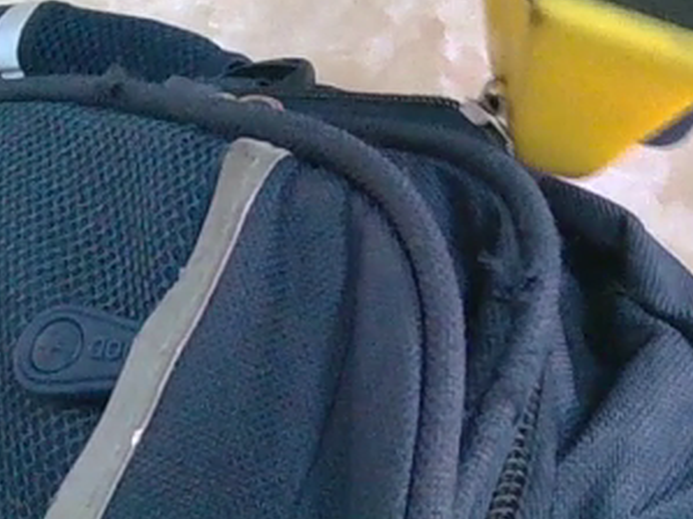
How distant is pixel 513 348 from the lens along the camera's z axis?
12.1 centimetres

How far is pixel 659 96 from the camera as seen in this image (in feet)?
0.47

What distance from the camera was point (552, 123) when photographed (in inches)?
6.14

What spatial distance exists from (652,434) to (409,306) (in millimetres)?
50

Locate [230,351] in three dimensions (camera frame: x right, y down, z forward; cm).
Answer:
(-1.7, 1.3, 13.4)

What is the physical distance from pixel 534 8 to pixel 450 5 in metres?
0.23

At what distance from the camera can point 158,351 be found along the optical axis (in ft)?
0.45

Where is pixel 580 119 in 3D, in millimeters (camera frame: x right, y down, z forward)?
(40, -24, 154)

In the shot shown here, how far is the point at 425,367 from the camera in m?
0.11

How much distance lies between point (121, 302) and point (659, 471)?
3.43 inches

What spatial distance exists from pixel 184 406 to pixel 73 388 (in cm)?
1.9

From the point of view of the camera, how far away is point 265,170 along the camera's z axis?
147 millimetres

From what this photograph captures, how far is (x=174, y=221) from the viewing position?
14.8 centimetres

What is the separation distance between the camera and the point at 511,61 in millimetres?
152

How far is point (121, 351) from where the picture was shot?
140mm

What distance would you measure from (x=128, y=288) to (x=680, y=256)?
0.19 metres

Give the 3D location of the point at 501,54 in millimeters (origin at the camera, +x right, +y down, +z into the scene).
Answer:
(28, -36, 161)
